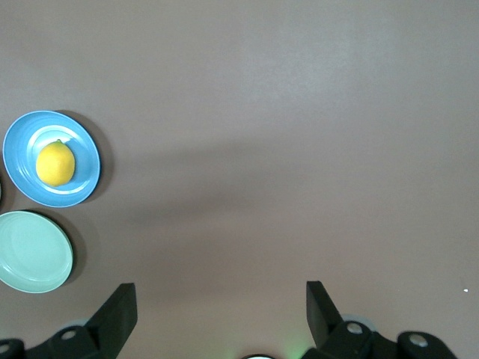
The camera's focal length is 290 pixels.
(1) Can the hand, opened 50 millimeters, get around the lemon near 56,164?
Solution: No.
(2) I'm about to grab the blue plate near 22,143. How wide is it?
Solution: Probably around 200 millimeters.
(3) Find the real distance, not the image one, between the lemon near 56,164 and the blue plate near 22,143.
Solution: Looks like 114 millimeters.
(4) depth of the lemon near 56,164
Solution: Depth: 543 millimeters.
